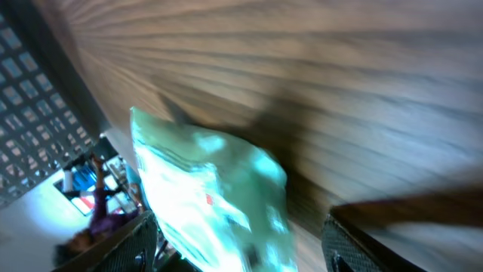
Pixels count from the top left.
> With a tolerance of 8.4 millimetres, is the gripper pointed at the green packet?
Nope.
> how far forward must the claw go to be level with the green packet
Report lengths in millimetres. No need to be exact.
7 millimetres.
